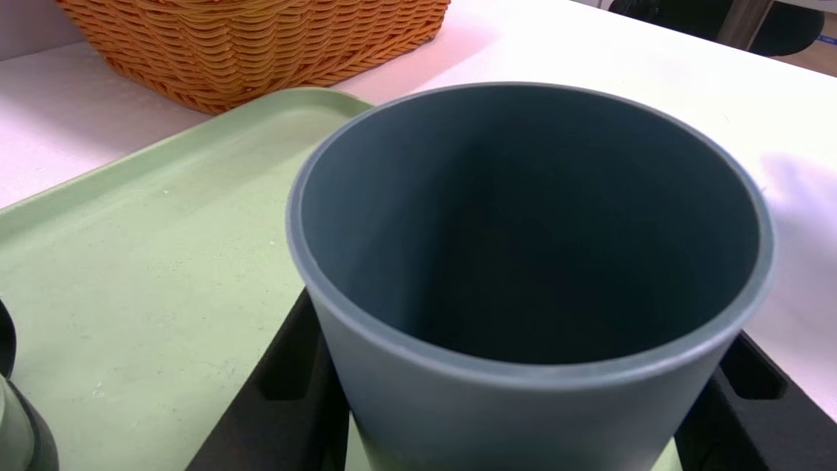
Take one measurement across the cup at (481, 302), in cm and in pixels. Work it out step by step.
Real span ≈ 5.5 cm
Opposite edges: (314, 304), (760, 301)
Span in the image = sqrt((760 - 314)^2 + (304 - 301)^2) = 446 px
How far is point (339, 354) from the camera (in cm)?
6.8
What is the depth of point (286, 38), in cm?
25.6
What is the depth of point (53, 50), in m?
0.32
